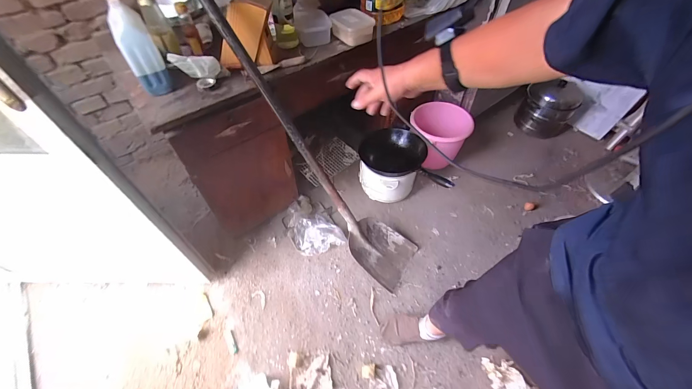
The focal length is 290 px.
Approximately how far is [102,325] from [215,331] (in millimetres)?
389

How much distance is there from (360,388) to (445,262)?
1.868ft

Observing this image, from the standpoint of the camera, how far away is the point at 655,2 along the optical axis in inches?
7.90

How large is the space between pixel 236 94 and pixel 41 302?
107.0 cm

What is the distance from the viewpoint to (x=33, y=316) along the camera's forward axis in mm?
1057

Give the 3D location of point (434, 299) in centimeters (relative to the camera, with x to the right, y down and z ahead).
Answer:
(33.7, 40.2, 112.0)

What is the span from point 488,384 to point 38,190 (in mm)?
1770

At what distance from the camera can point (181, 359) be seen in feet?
3.312

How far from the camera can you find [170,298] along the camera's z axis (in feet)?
3.591

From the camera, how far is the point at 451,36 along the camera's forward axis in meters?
0.436

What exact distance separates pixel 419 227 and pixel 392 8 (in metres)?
0.858

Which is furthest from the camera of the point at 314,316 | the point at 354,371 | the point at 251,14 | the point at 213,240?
the point at 213,240

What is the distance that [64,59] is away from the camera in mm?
1094

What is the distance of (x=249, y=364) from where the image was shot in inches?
39.22

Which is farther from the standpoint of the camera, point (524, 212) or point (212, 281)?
point (524, 212)

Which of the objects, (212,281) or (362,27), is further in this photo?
(212,281)

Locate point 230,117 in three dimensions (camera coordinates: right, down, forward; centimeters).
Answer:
(-33.9, -22.8, 86.6)

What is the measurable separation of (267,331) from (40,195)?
3.354ft

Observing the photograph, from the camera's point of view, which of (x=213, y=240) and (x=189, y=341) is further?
(x=213, y=240)

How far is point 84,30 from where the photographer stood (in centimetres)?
106.0

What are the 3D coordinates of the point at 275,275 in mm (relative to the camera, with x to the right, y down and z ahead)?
(-286, 326, 1183)

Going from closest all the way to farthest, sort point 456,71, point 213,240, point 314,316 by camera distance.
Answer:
point 456,71
point 314,316
point 213,240

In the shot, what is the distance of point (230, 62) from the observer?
918mm
